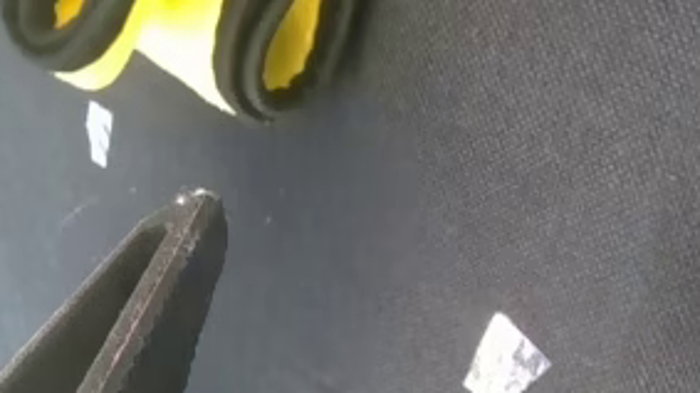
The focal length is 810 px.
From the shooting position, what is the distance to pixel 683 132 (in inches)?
6.85

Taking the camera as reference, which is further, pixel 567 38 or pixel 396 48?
pixel 396 48

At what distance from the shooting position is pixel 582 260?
0.20 meters

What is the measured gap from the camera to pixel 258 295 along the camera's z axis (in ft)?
0.96

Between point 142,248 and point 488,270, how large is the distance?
122 mm

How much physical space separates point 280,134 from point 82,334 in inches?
6.64

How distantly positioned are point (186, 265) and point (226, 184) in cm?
17.9

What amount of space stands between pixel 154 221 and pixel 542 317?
0.397 feet

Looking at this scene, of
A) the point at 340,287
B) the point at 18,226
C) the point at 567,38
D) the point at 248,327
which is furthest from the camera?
the point at 18,226

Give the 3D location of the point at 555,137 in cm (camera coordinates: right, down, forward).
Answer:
(5.1, -1.5, 19.7)

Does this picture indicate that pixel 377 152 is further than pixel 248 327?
No

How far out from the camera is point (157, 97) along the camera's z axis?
31.1cm

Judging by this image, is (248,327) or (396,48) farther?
(248,327)

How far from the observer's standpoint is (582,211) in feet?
0.64

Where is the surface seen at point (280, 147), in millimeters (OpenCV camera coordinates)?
(-21, -16, 269)

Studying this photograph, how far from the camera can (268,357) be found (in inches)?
11.67

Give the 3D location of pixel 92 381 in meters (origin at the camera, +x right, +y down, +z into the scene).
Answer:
(-0.029, 0.022, 0.096)

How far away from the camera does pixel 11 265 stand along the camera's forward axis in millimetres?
432

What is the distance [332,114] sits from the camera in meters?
0.25

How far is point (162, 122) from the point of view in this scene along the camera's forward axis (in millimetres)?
312

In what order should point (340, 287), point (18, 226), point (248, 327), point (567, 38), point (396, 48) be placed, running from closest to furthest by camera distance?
point (567, 38) < point (396, 48) < point (340, 287) < point (248, 327) < point (18, 226)

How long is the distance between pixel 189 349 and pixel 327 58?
13.1 centimetres
